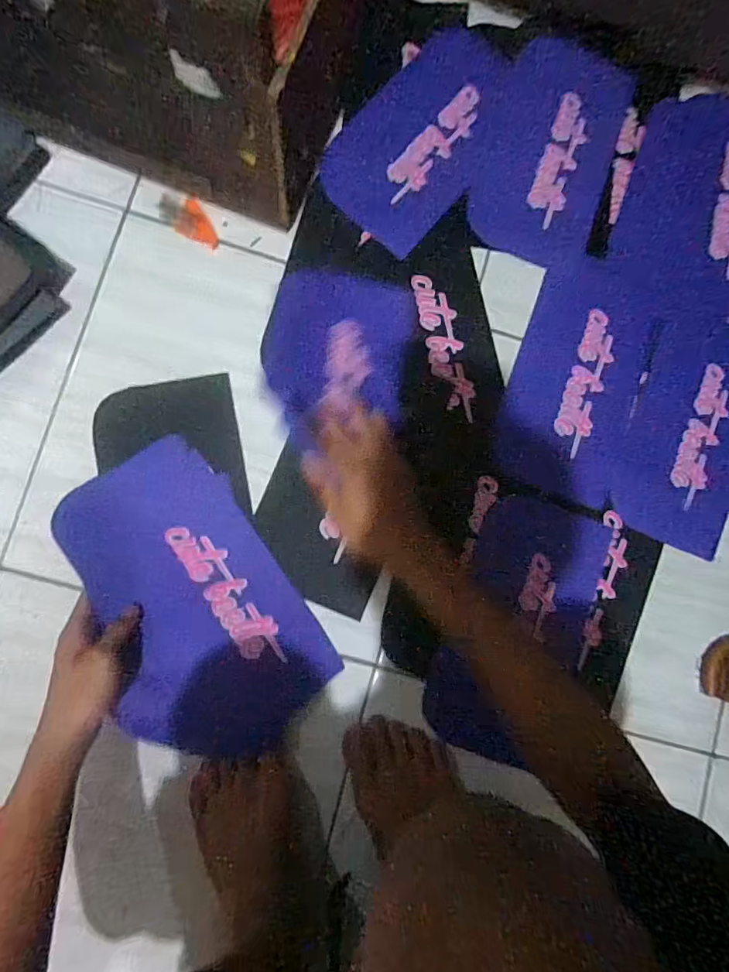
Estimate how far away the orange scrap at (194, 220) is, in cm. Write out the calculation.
Opposite edges: (177, 221), (219, 241)
Real span ≈ 5.1 cm
Span in pixels = √((219 − 177)² + (241 − 221)²) = 47 px
Focal length ≈ 500 px
Distance = focal length × real span ÷ span in pixels = 500 × 5.1 ÷ 47 = 54.3 cm
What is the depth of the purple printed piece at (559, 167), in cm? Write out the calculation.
Opposite edges: (576, 45), (511, 255)
Real span ≈ 26.5 cm
Span in pixels = √((576 − 511)² + (255 − 45)²) = 220 px
Distance = focal length × real span ÷ span in pixels = 500 × 26.5 ÷ 220 = 60.2 cm
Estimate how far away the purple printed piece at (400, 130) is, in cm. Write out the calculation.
Opposite edges: (497, 54), (349, 220)
Real span ≈ 26.3 cm
Span in pixels = √((497 − 349)² + (220 − 54)²) = 222 px
Distance = focal length × real span ÷ span in pixels = 500 × 26.3 ÷ 222 = 59.2 cm
